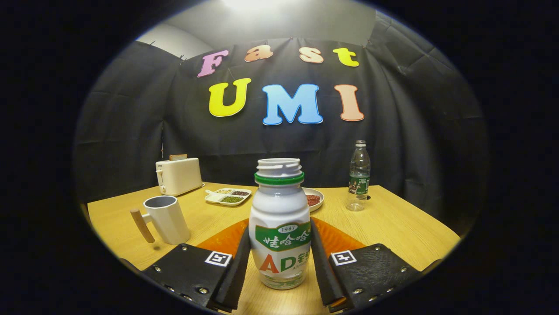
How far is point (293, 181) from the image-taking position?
0.338ft

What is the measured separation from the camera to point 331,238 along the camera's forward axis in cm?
9.7

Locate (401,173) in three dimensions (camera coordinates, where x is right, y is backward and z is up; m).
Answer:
(0.693, -0.629, -0.073)

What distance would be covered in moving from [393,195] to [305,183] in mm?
500

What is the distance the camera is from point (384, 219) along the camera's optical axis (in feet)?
0.879

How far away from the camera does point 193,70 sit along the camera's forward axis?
2.910 ft

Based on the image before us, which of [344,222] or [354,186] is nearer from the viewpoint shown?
[344,222]

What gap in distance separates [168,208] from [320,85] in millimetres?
984

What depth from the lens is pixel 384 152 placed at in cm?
71.9

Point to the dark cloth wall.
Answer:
[131, 131]

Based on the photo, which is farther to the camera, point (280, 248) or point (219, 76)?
point (219, 76)

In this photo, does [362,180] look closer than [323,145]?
Yes

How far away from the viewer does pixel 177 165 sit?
0.516 metres

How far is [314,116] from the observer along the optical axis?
78.6 centimetres

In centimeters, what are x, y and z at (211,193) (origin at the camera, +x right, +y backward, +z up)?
(-28.3, -50.6, -13.6)

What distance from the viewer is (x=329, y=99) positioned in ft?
2.530

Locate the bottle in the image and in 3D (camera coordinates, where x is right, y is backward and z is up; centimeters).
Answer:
(280,227), at (-0.2, -9.8, -5.5)

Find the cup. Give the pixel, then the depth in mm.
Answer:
(168, 218), 171 mm

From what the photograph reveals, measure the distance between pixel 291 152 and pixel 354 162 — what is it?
481 millimetres

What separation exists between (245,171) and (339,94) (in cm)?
81.5
